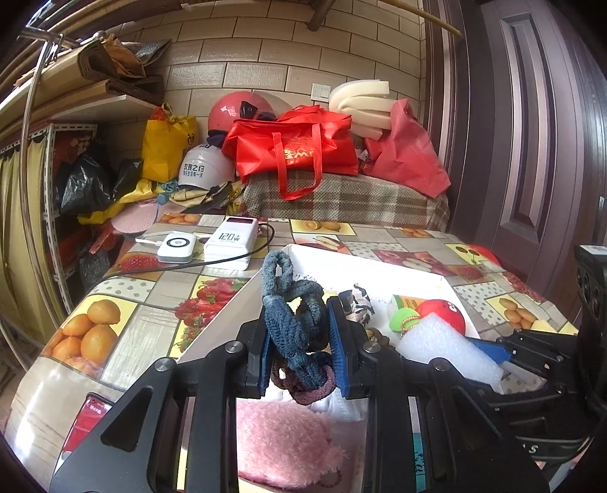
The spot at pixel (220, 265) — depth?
33.4 cm
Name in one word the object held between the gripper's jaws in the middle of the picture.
Rope
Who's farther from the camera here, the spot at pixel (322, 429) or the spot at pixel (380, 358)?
the spot at pixel (322, 429)
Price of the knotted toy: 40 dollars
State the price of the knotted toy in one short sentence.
The knotted toy costs 40 dollars.
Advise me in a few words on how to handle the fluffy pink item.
Grip it gently.
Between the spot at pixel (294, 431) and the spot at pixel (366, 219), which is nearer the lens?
the spot at pixel (294, 431)
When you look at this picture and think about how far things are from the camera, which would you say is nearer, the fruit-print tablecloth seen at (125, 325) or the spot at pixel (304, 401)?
the spot at pixel (304, 401)
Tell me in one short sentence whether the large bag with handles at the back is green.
No, the large bag with handles at the back is red.
